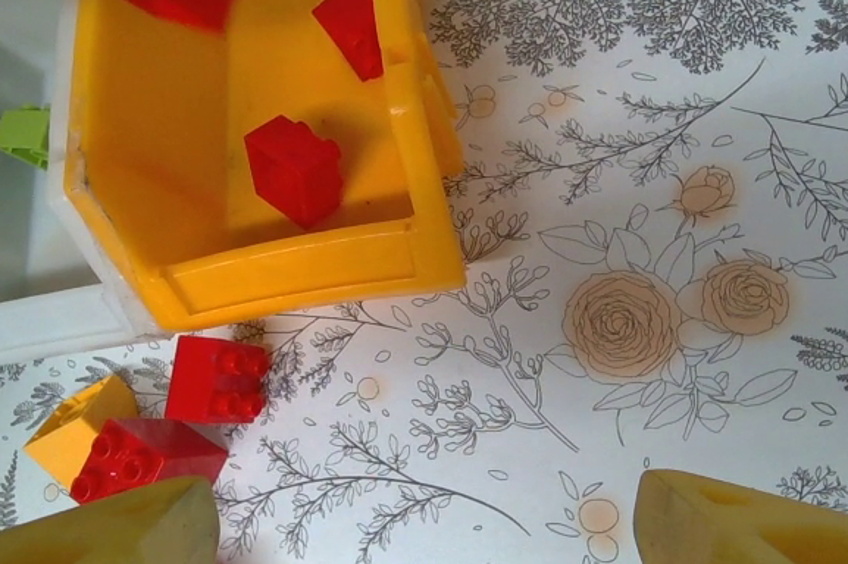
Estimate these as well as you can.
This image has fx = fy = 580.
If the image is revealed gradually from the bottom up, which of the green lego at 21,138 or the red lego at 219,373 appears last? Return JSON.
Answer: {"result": "the green lego"}
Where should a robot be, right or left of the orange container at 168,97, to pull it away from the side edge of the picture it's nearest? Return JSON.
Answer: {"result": "right"}
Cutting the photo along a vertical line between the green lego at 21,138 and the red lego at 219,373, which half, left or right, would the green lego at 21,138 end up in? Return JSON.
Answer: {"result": "left"}
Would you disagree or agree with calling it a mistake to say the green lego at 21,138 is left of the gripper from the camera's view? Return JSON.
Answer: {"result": "disagree"}
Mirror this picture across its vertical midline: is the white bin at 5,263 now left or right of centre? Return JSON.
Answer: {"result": "right"}
